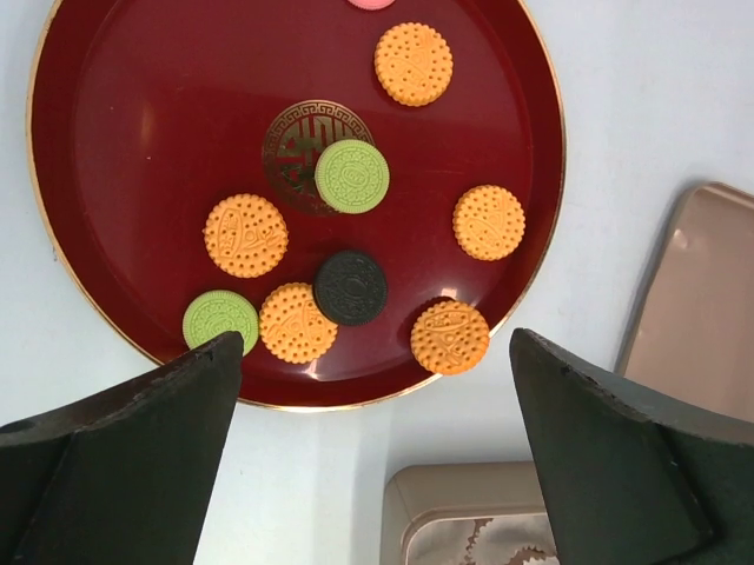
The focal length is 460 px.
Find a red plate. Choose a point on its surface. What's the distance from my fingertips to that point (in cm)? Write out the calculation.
Where the fingertips would meet: at (375, 340), depth ≈ 14.9 cm
Red plate: at (118, 143), depth ≈ 26.5 cm
Ahead = object depth − fingertip depth = 26.5 − 14.9 = 11.6 cm
Right of the fingertips ≈ -15.0 cm
Down from the fingertips ≈ -10.1 cm
Distance = √(ahead² + right² + down²) = √(11.6² + (-15.0)² + (-10.1)²) = 21.5 cm
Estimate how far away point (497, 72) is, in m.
0.298
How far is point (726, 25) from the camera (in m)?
0.329
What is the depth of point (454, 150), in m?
0.300
